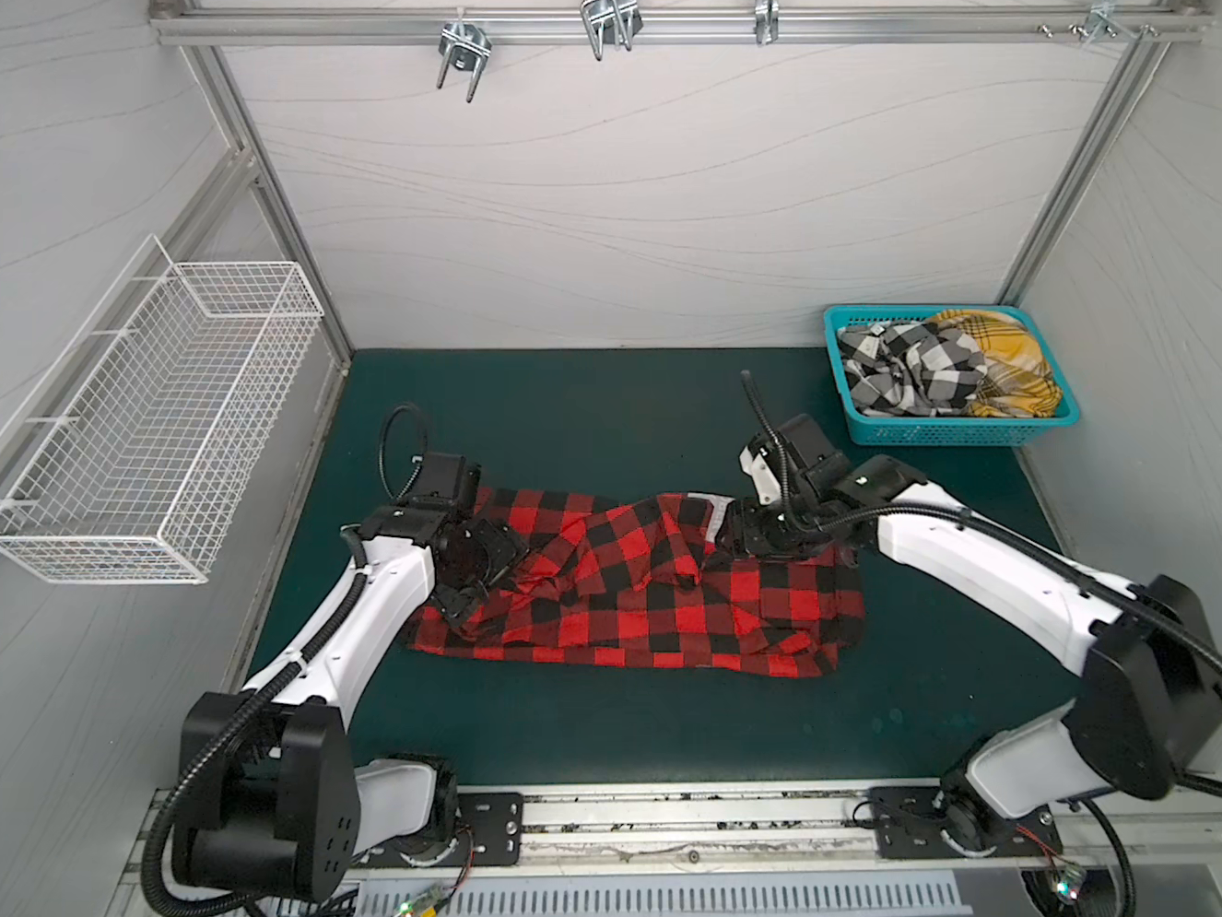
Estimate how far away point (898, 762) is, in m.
0.83
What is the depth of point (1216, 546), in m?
0.78
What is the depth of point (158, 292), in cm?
75.4
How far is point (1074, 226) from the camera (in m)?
1.04
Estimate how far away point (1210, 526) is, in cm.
78.9
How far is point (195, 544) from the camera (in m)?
0.59
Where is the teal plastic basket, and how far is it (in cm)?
(945, 376), 106.6 cm
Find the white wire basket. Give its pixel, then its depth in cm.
(135, 457), 69.7 cm
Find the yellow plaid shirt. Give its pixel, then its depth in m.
(1017, 380), 1.053 m
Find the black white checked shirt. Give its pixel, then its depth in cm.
(895, 368), 111.6 cm
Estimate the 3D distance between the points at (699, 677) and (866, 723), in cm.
21.1
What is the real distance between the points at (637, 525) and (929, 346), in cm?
55.6
